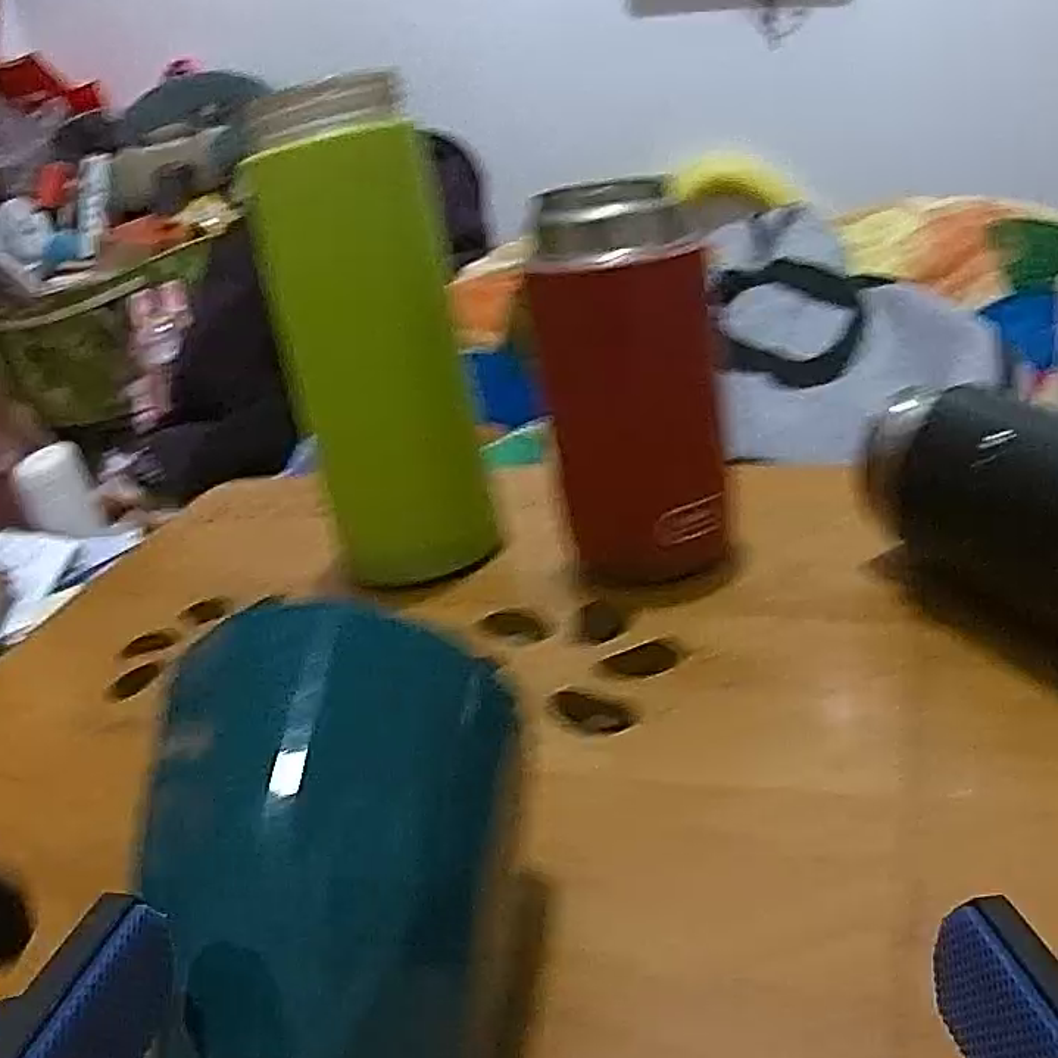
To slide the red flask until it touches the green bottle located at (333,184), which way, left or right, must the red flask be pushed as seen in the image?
Left
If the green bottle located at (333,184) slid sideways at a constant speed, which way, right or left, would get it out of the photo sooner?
Left
